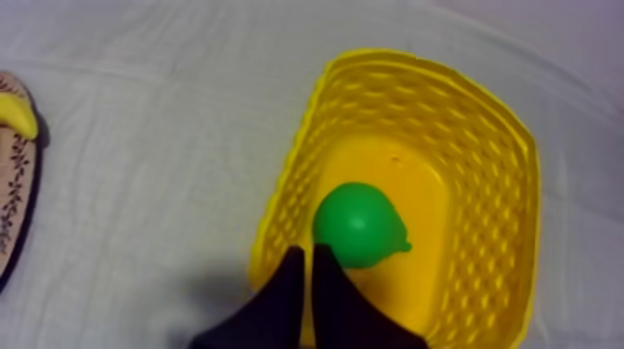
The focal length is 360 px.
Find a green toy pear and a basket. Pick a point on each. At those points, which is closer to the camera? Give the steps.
Green toy pear: at (358, 226), depth ~ 24.2 cm
Basket: at (408, 131), depth ~ 31.9 cm
Depths: 24.2 < 31.9
Answer: green toy pear
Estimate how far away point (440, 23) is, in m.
0.426
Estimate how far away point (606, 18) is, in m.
0.369
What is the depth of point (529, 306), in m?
0.189
